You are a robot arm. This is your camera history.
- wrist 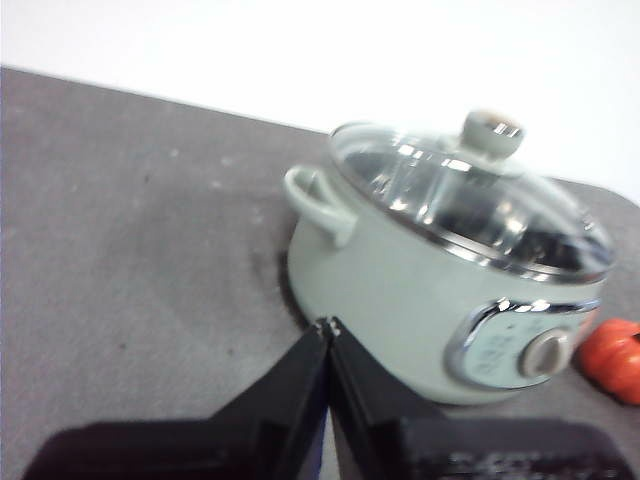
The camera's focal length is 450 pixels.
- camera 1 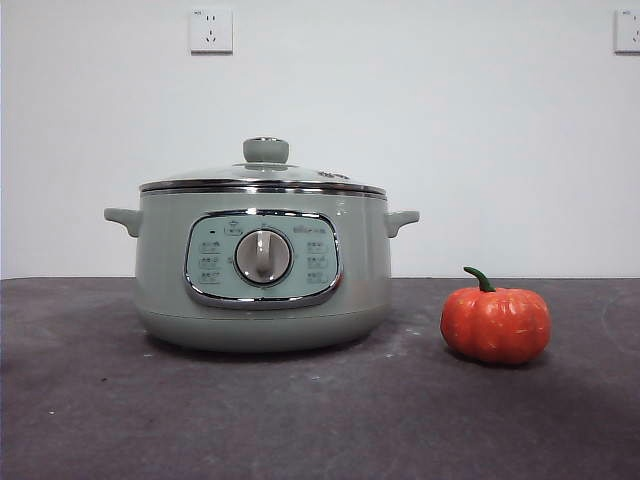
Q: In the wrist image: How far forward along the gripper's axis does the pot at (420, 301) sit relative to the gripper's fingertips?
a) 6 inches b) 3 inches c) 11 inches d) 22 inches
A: a
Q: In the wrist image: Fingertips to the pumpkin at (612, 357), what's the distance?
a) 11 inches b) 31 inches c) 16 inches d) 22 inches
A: c
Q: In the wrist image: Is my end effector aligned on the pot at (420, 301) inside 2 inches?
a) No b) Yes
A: a
